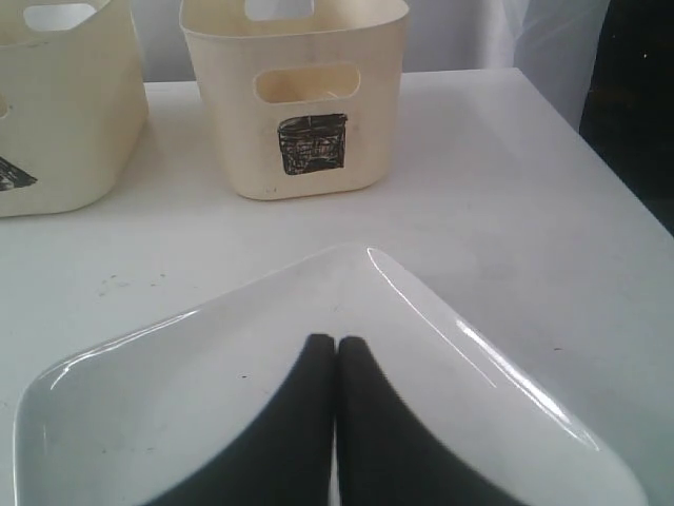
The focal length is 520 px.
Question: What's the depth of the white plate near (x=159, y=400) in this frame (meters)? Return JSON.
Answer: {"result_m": 0.309}

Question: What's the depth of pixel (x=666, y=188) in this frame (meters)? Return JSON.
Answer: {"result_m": 1.059}

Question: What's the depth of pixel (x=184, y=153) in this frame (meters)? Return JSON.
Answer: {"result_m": 0.564}

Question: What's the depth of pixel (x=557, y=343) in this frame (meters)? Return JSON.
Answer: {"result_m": 0.331}

